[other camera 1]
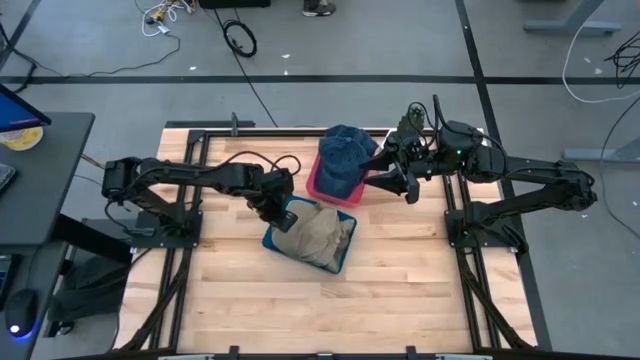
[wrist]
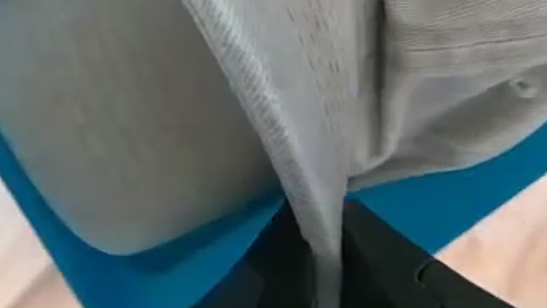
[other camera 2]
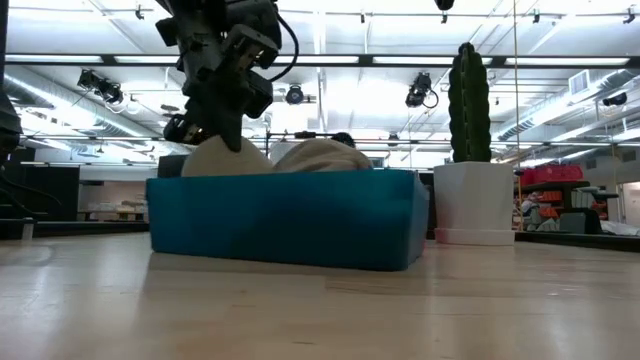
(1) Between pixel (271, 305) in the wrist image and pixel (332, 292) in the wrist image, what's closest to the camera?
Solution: pixel (271, 305) in the wrist image
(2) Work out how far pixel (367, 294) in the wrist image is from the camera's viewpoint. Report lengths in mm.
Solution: 76 mm
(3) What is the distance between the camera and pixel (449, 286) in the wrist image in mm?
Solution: 68 mm
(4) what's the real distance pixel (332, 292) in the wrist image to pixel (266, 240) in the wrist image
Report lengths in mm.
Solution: 16 mm
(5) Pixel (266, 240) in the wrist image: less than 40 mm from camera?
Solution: no
